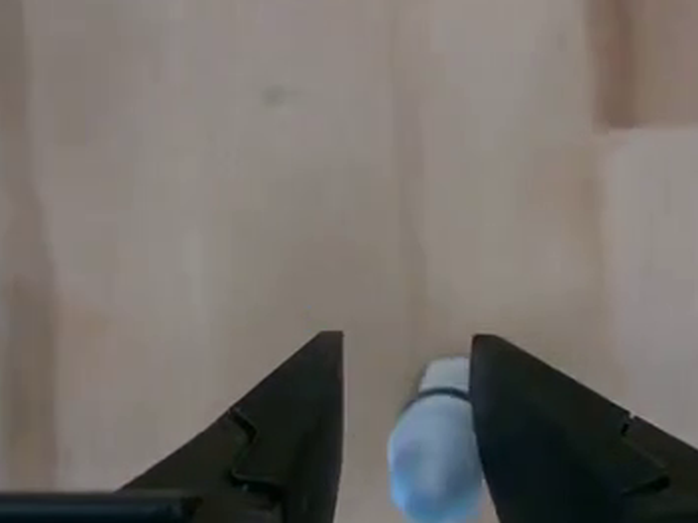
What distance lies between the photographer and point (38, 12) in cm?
14.2

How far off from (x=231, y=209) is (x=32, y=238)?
44 mm

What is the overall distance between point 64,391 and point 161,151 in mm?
56

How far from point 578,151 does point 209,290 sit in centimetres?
8.9

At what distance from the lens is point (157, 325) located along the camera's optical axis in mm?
141

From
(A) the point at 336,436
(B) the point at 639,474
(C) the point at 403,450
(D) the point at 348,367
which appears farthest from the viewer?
(D) the point at 348,367

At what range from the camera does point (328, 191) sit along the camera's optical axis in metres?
0.14

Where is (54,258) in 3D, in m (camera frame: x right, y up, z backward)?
(-0.064, 0.001, -0.141)

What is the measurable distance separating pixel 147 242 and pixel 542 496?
9.9 cm

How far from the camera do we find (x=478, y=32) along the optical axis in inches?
5.70

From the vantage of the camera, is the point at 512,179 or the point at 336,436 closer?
the point at 336,436

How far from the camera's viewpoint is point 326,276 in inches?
5.60

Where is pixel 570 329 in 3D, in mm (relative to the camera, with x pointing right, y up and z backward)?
(50, -15, -144)

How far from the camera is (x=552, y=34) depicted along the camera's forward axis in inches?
5.72

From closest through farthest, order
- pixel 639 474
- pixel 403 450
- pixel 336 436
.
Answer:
pixel 639 474 < pixel 336 436 < pixel 403 450

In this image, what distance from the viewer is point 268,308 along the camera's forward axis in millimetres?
142

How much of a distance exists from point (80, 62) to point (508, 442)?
0.12 meters

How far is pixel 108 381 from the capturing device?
0.461 feet

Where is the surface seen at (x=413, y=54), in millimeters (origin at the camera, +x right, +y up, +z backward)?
(15, 47, -144)

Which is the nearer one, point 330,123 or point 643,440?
point 643,440

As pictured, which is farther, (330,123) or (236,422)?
(330,123)

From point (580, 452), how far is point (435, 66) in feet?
0.33

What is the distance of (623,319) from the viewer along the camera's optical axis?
144 mm
